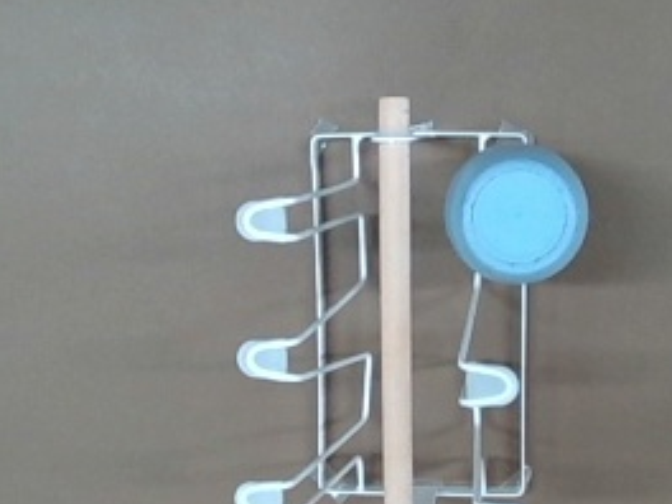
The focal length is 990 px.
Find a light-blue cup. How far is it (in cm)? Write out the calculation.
Position in the image: (515, 204)
Edges: (446, 215), (586, 215)
Apparent size = 586 - 446 = 140 px
Physical size ≈ 6.5 cm
Depth = focal length × physical size / apparent size = 990 × 6.5 / 140 = 46.0 cm
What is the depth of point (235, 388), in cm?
64.8
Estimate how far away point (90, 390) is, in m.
0.657
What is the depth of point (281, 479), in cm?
65.6
